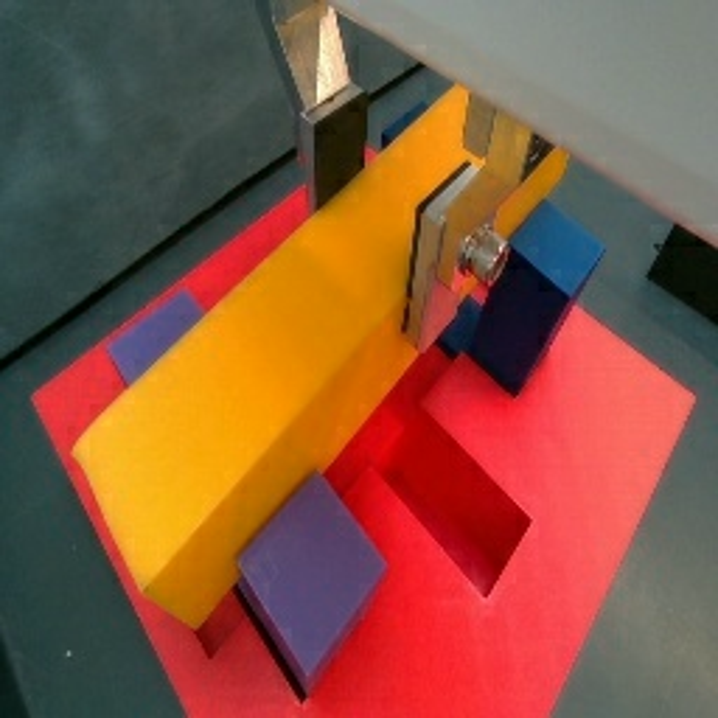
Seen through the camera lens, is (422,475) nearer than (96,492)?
No

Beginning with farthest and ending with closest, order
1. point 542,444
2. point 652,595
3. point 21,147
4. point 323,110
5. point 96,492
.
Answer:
point 21,147 → point 652,595 → point 542,444 → point 323,110 → point 96,492

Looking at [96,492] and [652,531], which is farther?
[652,531]

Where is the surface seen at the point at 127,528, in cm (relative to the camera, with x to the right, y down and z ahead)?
(-5.0, 2.8, 9.7)

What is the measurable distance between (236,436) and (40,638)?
18.2 centimetres

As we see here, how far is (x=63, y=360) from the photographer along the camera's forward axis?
29.0 cm

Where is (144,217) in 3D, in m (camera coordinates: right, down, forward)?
(-0.153, -0.081, 0.324)

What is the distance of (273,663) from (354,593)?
0.061 metres

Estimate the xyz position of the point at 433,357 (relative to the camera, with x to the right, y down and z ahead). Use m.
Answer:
(0.044, -0.002, 0.234)

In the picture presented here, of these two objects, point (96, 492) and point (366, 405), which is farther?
point (366, 405)

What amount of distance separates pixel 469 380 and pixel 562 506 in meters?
0.058

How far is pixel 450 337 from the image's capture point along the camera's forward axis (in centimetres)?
23.8

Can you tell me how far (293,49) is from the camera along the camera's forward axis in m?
0.117

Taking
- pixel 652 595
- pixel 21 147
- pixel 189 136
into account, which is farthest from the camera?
pixel 189 136

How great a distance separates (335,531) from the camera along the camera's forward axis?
0.405ft

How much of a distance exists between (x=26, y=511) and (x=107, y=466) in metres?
0.189

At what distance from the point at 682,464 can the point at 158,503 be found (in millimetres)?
282

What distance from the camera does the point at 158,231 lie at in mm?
330

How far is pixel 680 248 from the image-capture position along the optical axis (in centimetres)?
29.7

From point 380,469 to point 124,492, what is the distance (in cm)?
13.8

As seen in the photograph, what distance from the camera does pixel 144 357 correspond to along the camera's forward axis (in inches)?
5.66

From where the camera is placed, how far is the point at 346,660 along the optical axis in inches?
6.23

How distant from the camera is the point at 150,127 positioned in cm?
32.5
